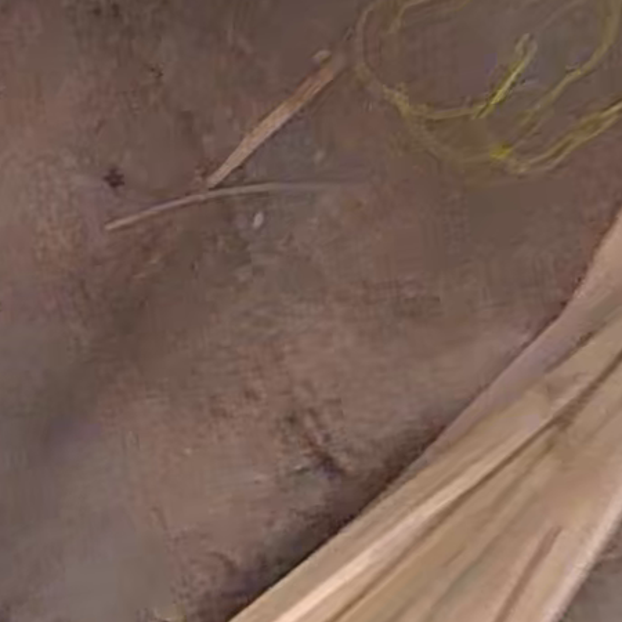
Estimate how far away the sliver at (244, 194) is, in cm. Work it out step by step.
Edges: (105, 226), (353, 179)
Real size ~ 27.6 cm
Size in pixels = sqrt((353 - 105)**2 + (226 - 179)**2) = 252 px
Focal length ~ 910 px
Distance from the camera = focal length * real size / size in pixels = 910 * 27.6 / 252 = 99.7 cm
